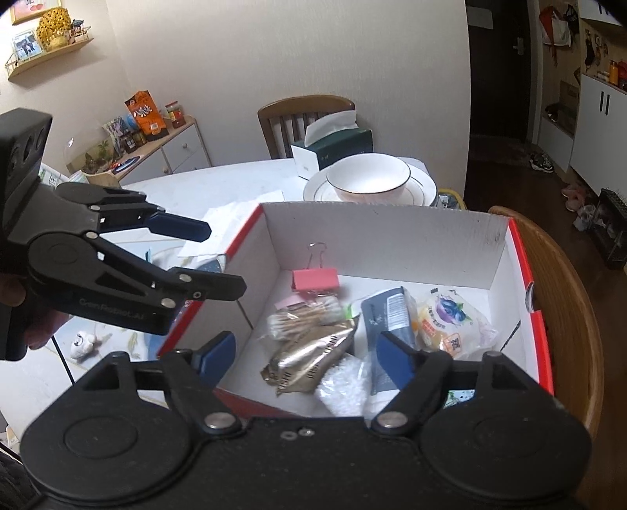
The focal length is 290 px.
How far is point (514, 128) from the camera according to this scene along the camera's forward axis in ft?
6.97

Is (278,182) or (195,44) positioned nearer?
(278,182)

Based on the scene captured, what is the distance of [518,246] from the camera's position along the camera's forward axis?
0.21 meters

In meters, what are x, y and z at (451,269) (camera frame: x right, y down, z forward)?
(0.167, 0.002, 0.310)

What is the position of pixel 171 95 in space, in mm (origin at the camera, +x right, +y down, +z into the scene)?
(-697, -884, 1191)

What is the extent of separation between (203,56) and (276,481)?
4.891 feet

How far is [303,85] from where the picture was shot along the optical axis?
42.80 inches

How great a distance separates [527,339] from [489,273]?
14.2 centimetres

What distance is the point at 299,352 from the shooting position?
0.25m

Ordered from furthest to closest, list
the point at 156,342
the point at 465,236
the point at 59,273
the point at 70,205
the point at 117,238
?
the point at 117,238, the point at 156,342, the point at 465,236, the point at 70,205, the point at 59,273

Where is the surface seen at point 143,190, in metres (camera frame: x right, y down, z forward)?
(-0.500, -0.237, 0.770)

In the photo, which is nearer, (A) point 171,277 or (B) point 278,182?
(A) point 171,277

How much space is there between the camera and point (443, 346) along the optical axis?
0.23m

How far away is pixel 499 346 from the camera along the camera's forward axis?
0.23 meters

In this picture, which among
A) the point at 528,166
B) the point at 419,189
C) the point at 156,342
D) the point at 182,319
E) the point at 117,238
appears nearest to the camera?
the point at 182,319

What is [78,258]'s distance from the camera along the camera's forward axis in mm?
116

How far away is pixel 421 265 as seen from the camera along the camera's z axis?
321mm

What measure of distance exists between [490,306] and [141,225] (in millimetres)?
364

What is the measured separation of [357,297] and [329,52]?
110.3 centimetres

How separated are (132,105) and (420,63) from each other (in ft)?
4.27

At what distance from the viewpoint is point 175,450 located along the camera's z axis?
44 millimetres

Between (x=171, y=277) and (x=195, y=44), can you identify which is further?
(x=195, y=44)

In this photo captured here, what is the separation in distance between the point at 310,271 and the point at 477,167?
7.465 feet
